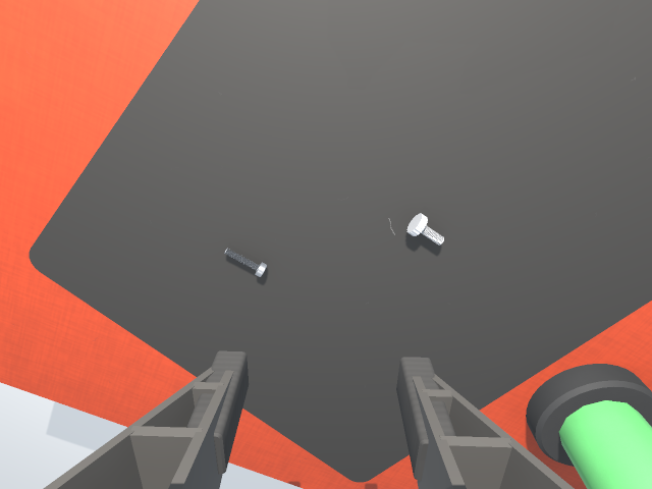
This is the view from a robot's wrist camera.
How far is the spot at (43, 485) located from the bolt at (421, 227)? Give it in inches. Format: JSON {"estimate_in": 82.4}
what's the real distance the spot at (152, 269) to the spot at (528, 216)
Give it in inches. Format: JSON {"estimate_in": 9.9}
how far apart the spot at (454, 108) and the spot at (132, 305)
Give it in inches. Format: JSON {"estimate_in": 9.9}
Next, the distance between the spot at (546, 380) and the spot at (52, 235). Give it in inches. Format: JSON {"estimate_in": 14.6}
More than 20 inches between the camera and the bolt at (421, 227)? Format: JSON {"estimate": false}
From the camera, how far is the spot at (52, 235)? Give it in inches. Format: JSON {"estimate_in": 10.4}
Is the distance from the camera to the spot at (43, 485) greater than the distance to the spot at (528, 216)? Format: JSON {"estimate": true}
